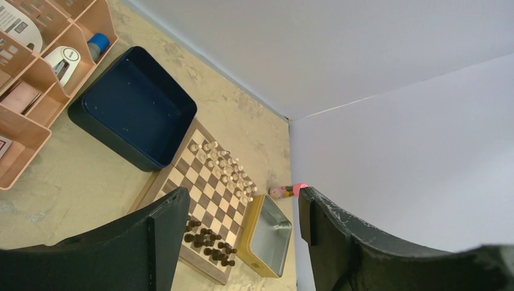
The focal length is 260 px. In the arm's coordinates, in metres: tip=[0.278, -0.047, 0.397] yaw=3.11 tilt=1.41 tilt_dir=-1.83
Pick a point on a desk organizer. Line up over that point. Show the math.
Desk organizer: at (68, 20)
Going straight down, the gripper lands at: (19, 239)
Gap right in the picture ≈ -0.067 m (measured parallel to the ground, though from here the point appears right of the landing spot)
Gap up in the picture ≈ 0.288 m
Picture right, in the arm's axes = (cos(yaw), sin(yaw)) = (cos(3.11), sin(3.11)) = (-1.000, 0.032)
Picture up, in the arm's axes = (-sin(yaw), cos(yaw)) = (-0.032, -1.000)
Move = gap right × picture right + gap up × picture up = -0.067 × (-1.000, 0.032) + 0.288 × (-0.032, -1.000) = (0.058, -0.290) m
Goal = tip + move = (0.278, -0.047) + (0.058, -0.290) = (0.336, -0.337) m
Distance to move = √(0.058² + (-0.290)²) = 0.296 m
Lined up before moving (within 0.02 m)? 0.296 ≥ 0.02, so no
